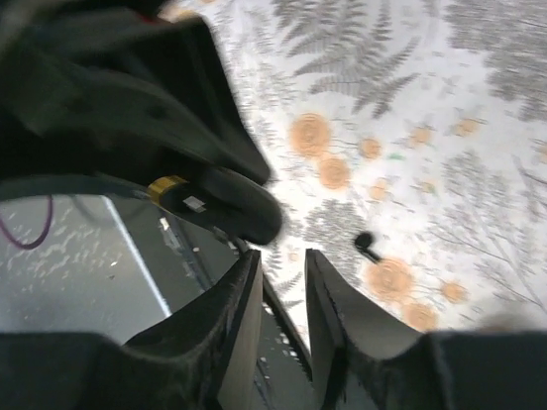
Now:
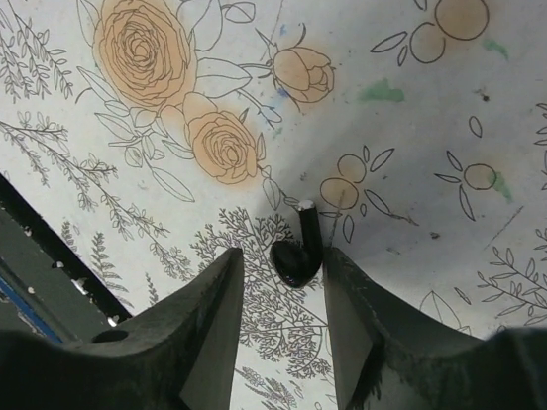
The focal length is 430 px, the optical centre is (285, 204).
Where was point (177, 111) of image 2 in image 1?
[317, 157]
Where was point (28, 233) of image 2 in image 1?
hidden
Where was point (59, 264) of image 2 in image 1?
hidden
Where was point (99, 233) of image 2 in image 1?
hidden
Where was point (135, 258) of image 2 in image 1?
hidden
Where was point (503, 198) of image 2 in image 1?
[433, 195]
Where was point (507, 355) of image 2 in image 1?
on the gripper
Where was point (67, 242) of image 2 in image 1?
hidden
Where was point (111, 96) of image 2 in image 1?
[289, 150]
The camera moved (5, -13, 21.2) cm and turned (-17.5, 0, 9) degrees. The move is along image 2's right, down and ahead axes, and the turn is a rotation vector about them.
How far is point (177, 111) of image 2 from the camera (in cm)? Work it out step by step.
Same point in image 1: (317, 157)
Lens distortion: small
Corrected for the turn = (317, 157) rotated by (17.5, 0, -9) degrees = (300, 10)
Disparity in x = 300 - 177 = 123 px
Pixels from centre = 300 - 285 = 15 px
Depth = (focal length * move right - pixels from centre * move ahead) / disparity = (430 * 5 - 15 * 21.2) / 123 = (2150 - 318) / 123 = 1832 / 123 = 14.9 cm
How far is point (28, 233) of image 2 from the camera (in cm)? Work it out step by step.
Same point in image 1: hidden, so can't triangulate
Depth by eye ≈ 22.0 cm
